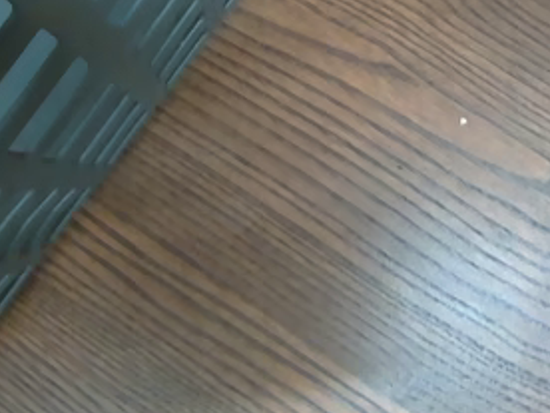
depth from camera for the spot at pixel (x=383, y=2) 28.7cm, roughly.
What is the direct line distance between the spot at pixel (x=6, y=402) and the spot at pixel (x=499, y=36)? About 27.1cm.
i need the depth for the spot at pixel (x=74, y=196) Its depth is about 26.7cm.
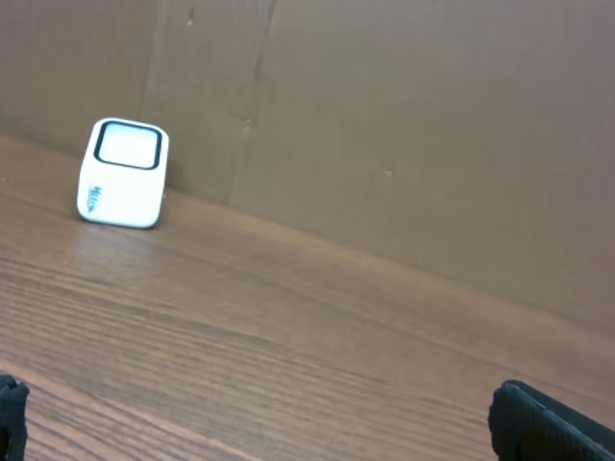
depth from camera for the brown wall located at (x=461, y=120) 56.7cm, roughly.
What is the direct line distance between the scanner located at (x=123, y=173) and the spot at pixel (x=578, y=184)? About 53.0cm.
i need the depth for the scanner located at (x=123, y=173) Its depth is about 49.2cm.
